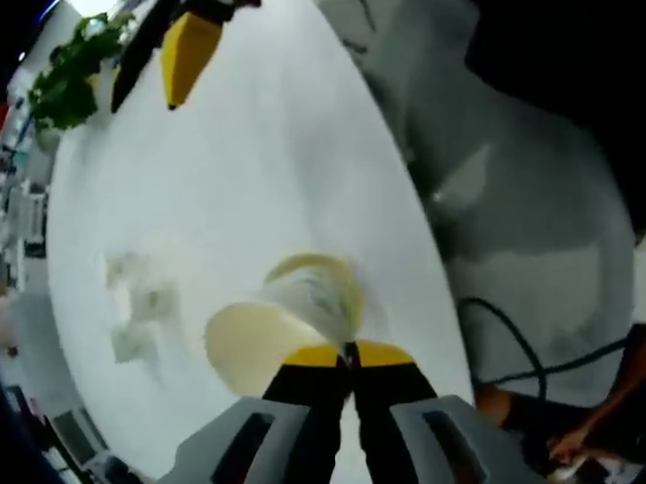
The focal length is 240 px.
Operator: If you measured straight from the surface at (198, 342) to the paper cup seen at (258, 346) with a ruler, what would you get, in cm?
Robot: It comes to 24.6 centimetres.
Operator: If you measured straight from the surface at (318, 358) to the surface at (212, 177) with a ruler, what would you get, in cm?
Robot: It comes to 27.7 centimetres.
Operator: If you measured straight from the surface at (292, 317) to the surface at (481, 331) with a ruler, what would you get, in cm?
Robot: It comes to 23.1 centimetres.
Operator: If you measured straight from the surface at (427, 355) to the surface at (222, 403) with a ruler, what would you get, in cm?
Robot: It comes to 27.9 centimetres.
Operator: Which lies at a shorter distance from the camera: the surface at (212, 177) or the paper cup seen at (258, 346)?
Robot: It's the paper cup seen at (258, 346).
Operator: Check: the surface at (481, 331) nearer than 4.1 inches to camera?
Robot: Nope
